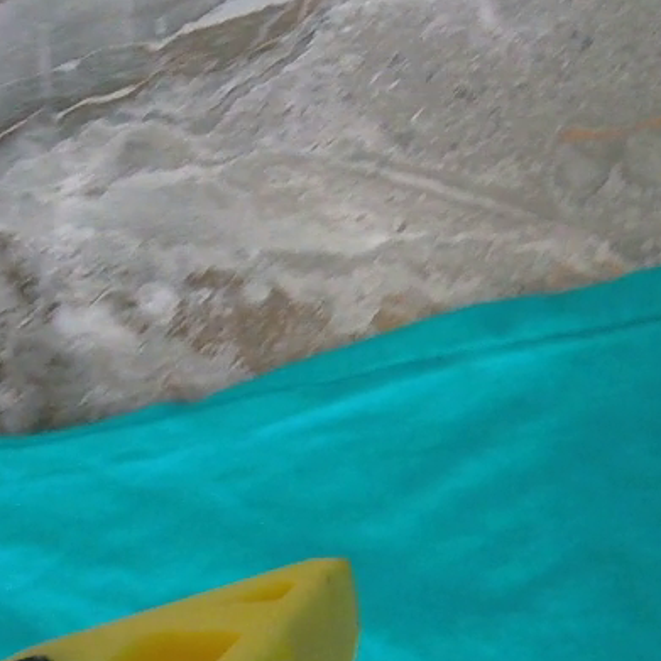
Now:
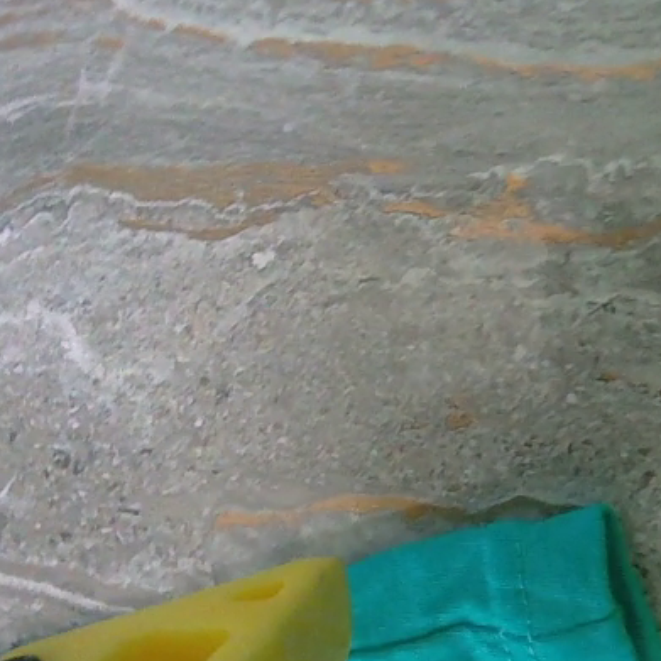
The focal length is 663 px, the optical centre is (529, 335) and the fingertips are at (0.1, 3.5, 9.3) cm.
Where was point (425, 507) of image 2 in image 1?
out of view
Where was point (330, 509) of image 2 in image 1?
[652, 125]
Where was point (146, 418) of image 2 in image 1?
[527, 62]
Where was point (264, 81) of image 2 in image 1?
out of view
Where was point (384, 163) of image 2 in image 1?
out of view
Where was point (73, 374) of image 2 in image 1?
[480, 32]
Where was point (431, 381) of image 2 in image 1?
out of view
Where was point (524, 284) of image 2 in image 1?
out of view
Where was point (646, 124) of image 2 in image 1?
out of view
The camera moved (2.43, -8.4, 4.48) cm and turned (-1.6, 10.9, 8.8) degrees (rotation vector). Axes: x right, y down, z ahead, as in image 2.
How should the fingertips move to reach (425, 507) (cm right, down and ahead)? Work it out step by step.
Match in image 1: out of view, so can't triangulate
Depth ≈ 10.8 cm
Right of the camera = (x - centre x) × depth / focal length = (425 - 529) × 10.8 / 663 = -1.7 cm
Down from the camera = (y - centre y) × depth / focal length = (507 - 335) × 10.8 / 663 = 2.8 cm
Offset = (right, down, depth) - fingertips = (-1.7, 2.8, 10.8) - (0.1, 3.5, 9.3) = (-1.8, -0.7, 1.5) cm
Would closing now pinch that exact spot? no
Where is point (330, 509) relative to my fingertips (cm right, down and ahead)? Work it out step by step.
Match in image 1: (652, 125)
Lens distortion: small
With the camera's turn undone = (652, 125) rotated by (1.6, -10.9, -8.8) degrees = (491, 100)
Shift in y = 100 - 509 = -409 px
Pixels from centre = 100 - 335 = -235 px
Depth = (focal length × move down - pixels from centre × move ahead) / shift = (663 × (-8.4) - (-235) × 4.48) / (-409) = (-5569.2 - (-1052.8)) / (-409) = -4516.4 / (-409) = 11.0 cm
Right of the camera = (x - centre x) × depth / focal length = (330 - 529) × 11.0 / 663 = -3.3 cm
Down from the camera = (y - centre y) × depth / focal length = (509 - 335) × 11.0 / 663 = 2.9 cm
Offset = (right, down, depth) - fingertips = (-3.3, 2.9, 11.0) - (0.1, 3.5, 9.3) = (-3.4, -0.6, 1.7) cm
Would closing now pinch that exact spot? no
